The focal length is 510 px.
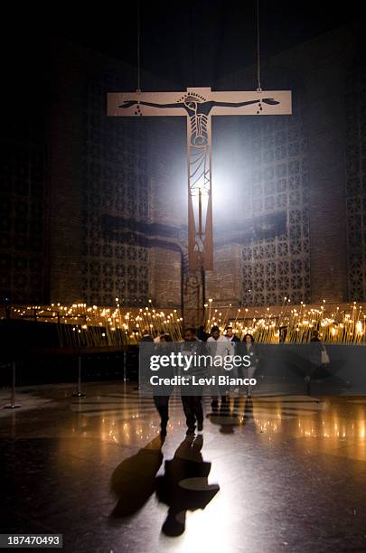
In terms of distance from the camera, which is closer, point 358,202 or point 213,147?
point 358,202

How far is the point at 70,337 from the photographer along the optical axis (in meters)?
10.6

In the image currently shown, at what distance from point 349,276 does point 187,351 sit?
9952mm

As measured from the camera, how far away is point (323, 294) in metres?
15.4

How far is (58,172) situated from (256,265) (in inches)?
281

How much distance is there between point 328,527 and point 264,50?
1617 centimetres

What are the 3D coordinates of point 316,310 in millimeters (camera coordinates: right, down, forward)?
(3928, 995, 14961)

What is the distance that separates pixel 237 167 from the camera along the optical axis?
1816 cm

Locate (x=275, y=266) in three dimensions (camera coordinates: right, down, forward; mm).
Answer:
(3059, -345, 16906)

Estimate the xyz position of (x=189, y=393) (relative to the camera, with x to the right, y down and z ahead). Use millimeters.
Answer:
(79, 1462, 6363)

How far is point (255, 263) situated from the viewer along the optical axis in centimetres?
1739

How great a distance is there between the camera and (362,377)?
10.1 meters

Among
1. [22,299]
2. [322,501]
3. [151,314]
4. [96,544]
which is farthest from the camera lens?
[151,314]

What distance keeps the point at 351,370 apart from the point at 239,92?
6675 millimetres

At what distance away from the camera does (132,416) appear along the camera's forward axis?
769 centimetres

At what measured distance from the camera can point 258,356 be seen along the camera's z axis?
11.2 meters

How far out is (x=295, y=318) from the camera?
15.1 metres

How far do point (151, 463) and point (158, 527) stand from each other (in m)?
1.68

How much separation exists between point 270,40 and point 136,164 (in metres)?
5.90

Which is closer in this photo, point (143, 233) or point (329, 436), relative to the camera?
point (329, 436)

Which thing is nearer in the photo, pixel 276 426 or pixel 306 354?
pixel 276 426

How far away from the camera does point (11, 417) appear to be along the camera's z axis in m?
7.49

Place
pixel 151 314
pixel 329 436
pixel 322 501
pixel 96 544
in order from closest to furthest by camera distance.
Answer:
pixel 96 544
pixel 322 501
pixel 329 436
pixel 151 314
